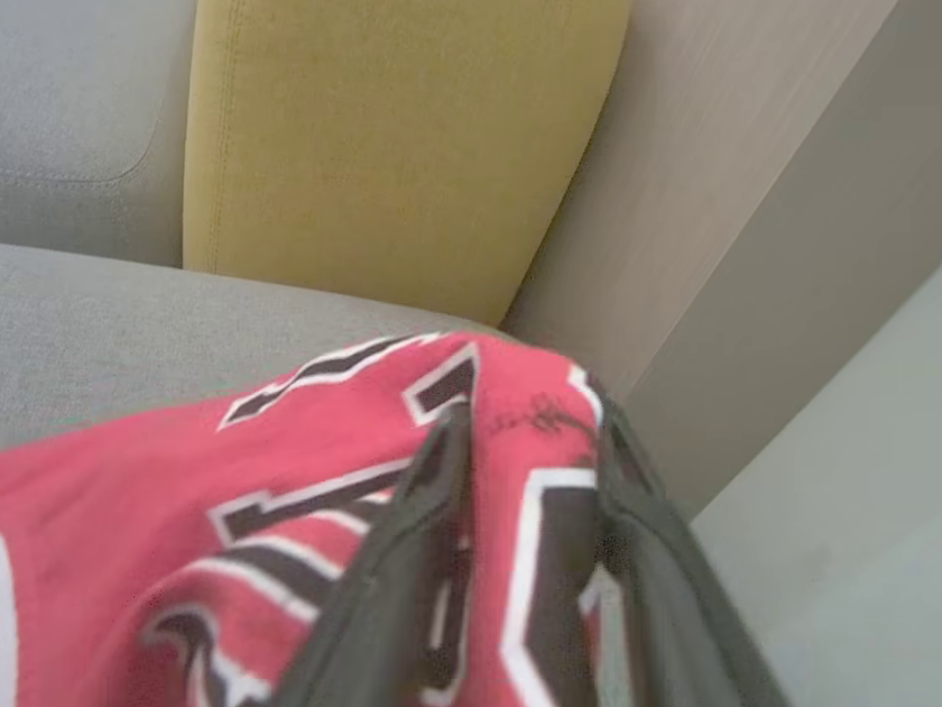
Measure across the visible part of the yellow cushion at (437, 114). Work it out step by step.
Physical span ≈ 30.8 cm
Opposite edges: (190, 95), (595, 127)
Span in pixels = sqrt((595 - 190)^2 + (127 - 95)^2) = 406 px
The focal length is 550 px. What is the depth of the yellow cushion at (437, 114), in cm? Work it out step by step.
Distance = focal length * physical span / span in pixels = 550 * 30.8 / 406 = 41.7 cm
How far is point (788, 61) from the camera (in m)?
0.33
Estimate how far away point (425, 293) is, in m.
0.51
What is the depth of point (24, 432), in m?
0.22
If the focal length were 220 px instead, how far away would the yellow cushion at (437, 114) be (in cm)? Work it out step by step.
Distance = focal length * physical span / span in pixels = 220 * 30.8 / 406 = 16.7 cm
